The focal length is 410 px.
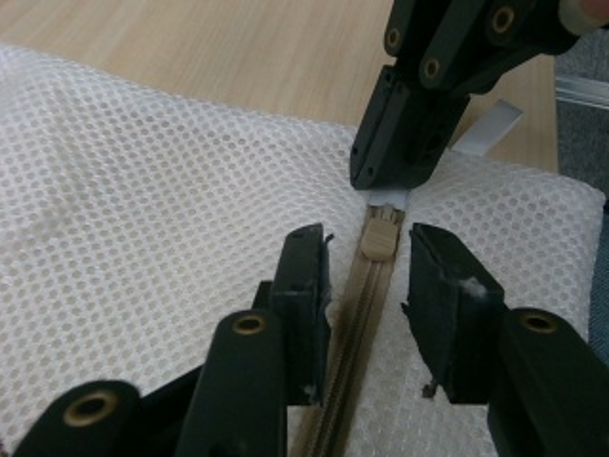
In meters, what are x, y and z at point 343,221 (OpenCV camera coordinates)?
(0.014, -0.002, 0.140)

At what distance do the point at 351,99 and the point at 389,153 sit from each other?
5.5 cm

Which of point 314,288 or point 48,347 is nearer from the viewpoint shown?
point 314,288

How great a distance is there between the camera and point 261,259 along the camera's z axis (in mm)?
137

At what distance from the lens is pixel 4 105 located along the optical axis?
16.0 centimetres

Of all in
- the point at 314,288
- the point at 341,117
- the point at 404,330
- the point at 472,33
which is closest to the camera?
the point at 314,288

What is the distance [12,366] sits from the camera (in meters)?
0.124

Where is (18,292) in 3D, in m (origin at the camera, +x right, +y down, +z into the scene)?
(-0.088, 0.020, 0.133)

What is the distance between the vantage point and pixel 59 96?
0.161m

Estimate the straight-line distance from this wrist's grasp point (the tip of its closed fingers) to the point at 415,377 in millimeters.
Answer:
38

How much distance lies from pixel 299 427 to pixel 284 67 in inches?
5.65

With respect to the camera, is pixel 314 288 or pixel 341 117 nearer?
pixel 314 288

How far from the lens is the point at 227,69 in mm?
181

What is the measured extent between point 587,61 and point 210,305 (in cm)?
139.8

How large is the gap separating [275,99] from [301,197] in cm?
5.2

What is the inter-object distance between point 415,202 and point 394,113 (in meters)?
0.034

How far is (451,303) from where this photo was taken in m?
0.072

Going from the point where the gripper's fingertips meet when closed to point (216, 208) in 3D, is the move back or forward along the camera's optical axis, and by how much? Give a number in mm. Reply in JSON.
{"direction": "forward", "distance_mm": 34}

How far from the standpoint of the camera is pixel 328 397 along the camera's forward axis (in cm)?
12.0

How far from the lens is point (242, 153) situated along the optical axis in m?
0.156

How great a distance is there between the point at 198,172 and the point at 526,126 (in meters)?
0.133

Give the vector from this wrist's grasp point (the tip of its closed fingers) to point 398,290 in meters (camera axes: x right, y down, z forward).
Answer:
(0.012, 0.012, 0.017)

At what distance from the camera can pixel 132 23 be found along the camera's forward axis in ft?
0.631

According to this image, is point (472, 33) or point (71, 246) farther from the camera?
point (71, 246)

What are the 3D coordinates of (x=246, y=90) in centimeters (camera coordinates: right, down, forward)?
(-2.4, -5.8, 17.6)

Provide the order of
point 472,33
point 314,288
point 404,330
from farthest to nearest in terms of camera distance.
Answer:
point 404,330 > point 472,33 > point 314,288

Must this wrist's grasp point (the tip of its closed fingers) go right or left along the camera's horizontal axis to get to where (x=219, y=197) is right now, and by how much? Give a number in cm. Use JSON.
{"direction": "left", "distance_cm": 4.8}
